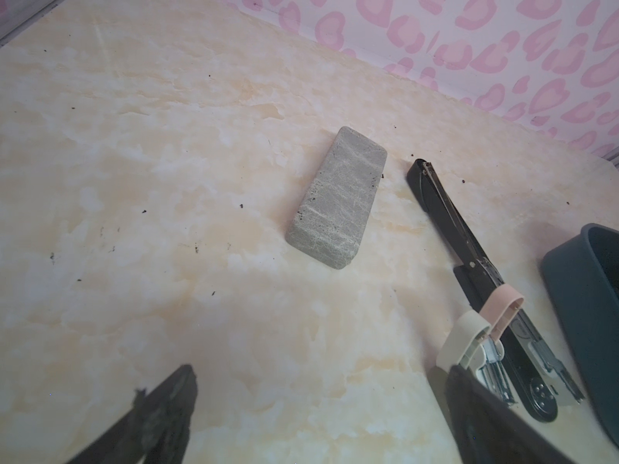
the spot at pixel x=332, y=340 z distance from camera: 22.2 centimeters.
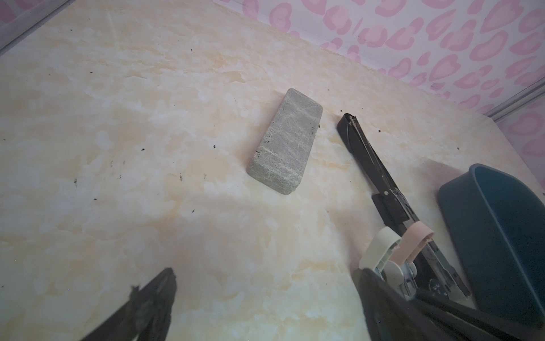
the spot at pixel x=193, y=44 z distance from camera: 34.1 centimeters.
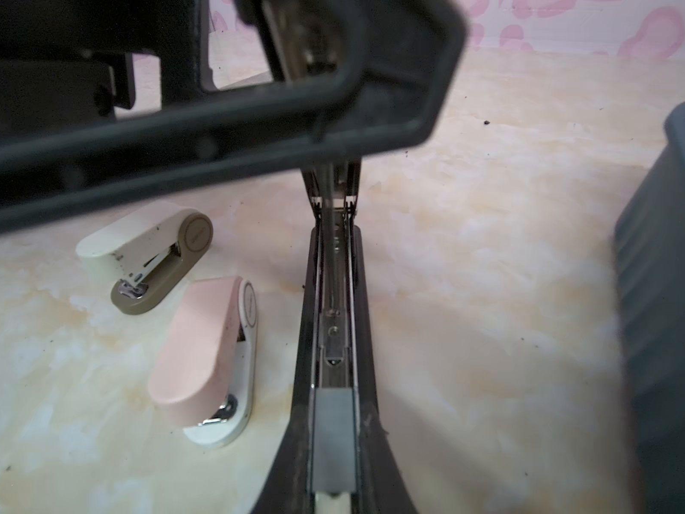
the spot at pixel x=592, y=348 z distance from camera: 13.7 centimeters.
